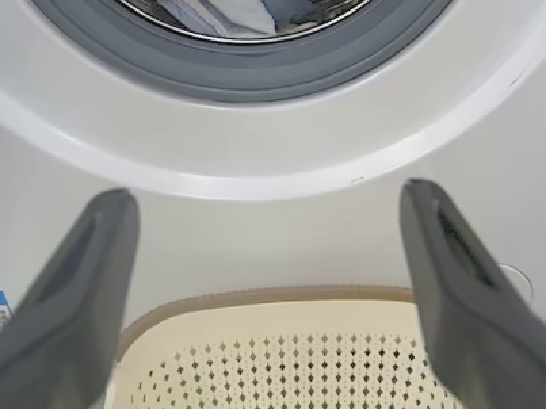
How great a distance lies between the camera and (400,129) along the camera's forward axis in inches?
18.73

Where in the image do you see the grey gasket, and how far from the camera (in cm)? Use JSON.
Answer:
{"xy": [236, 71], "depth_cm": 44.4}

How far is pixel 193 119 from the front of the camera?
463mm

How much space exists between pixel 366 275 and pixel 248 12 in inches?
9.32

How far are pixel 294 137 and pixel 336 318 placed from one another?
15.8cm

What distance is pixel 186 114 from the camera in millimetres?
459

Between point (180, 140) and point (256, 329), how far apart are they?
172mm

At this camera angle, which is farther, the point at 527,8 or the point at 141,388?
the point at 141,388

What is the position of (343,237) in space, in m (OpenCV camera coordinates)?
(0.054, 0.025, 0.526)

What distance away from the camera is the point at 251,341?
0.558 metres

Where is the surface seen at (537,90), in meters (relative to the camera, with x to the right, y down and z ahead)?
(0.180, -0.077, 0.439)

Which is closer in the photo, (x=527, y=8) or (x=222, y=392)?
(x=527, y=8)

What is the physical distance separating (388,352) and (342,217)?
0.127m

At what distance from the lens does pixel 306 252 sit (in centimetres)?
53.4

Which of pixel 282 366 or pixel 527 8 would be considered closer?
pixel 527 8

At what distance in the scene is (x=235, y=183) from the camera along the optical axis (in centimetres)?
49.7

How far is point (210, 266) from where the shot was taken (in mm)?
538

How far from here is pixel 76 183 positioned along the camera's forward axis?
47.1cm
